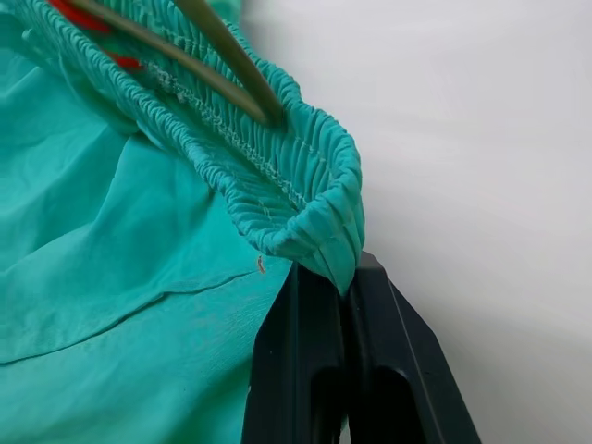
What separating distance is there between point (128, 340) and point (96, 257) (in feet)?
0.11

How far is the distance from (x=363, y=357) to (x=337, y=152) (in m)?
0.04

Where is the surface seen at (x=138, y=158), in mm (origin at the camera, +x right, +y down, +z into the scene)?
(-59, -25, 139)

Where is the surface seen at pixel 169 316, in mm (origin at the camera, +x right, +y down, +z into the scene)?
(-38, 29, 112)

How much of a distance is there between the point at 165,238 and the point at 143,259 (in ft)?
0.03

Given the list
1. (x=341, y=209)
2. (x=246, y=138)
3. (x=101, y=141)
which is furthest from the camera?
(x=101, y=141)

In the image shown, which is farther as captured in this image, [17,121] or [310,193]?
[17,121]

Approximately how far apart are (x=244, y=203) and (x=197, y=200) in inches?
2.25

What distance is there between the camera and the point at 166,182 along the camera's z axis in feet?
0.45

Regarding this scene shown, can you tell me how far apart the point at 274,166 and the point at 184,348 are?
0.06 metres

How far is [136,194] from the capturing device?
135mm

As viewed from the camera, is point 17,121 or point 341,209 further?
point 17,121

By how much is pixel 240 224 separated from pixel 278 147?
0.079ft

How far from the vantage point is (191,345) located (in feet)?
0.33

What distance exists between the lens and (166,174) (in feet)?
0.45

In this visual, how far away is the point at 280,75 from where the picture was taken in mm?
83

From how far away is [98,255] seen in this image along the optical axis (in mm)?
129

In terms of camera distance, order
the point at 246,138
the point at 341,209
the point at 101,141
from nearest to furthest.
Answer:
1. the point at 341,209
2. the point at 246,138
3. the point at 101,141

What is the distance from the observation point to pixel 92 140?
0.549 ft

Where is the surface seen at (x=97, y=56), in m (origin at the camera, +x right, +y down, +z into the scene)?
(-0.061, -0.052, 0.113)

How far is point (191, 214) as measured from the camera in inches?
5.09

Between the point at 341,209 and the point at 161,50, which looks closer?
the point at 341,209

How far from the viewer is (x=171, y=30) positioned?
111 mm
